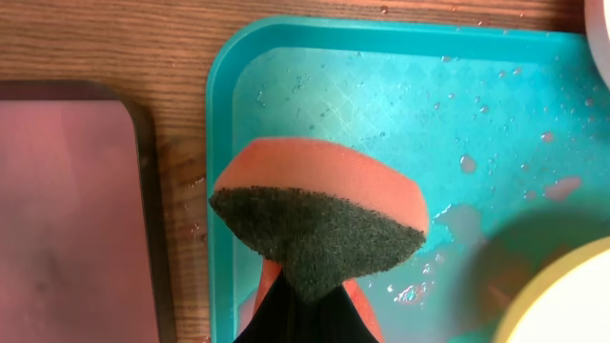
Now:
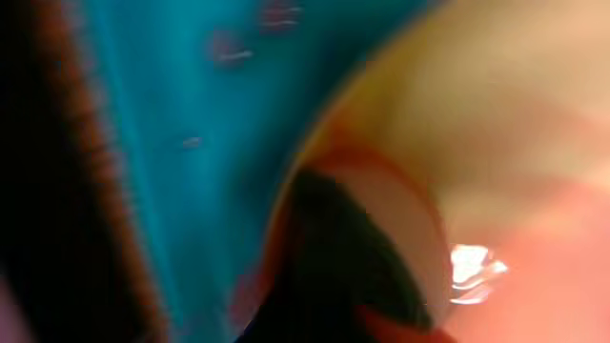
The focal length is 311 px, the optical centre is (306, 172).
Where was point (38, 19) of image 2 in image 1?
[157, 158]
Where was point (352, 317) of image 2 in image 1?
on the gripper
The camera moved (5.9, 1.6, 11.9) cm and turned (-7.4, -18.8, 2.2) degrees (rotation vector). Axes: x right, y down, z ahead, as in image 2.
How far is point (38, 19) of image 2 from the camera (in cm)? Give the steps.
Match in image 1: (157, 158)
Lens distortion: small
Without the rotation = (157, 158) rotated by (7.4, 18.8, -2.2) degrees = (267, 124)
Disparity in x = 267 - 38 = 229 px
Pixels from centre = 267 - 306 = -39 px
Depth = (focal length · move right - pixels from centre · move ahead) / disparity = (311 · 5.9 - (-39) · 11.9) / 229 = (1834.9 - (-464.1)) / 229 = 2299 / 229 = 10.0 cm
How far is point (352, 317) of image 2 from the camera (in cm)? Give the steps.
Match in image 1: it moves with the camera, so can't triangulate
Estimated depth ≈ 6.4 cm
